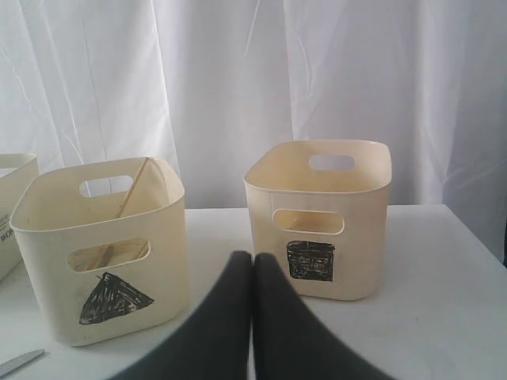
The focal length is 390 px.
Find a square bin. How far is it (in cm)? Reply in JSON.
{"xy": [364, 229], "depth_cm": 43.4}
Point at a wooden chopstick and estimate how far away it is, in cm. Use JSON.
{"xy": [129, 193], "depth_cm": 61.6}
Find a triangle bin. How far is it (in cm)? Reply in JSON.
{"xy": [47, 261], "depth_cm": 38.9}
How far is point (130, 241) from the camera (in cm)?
55.8
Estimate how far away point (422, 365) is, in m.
0.376
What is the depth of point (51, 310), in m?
0.417
